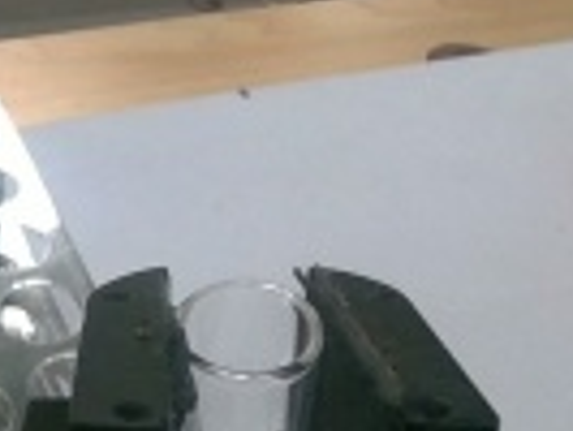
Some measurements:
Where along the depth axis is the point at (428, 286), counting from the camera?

The point at (428, 286) is at a depth of 34.7 cm.

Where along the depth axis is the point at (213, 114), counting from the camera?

The point at (213, 114) is at a depth of 40.7 cm.

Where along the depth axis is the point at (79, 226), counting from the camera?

The point at (79, 226) is at a depth of 33.6 cm.

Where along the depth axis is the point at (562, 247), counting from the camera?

The point at (562, 247) is at a depth of 37.9 cm.

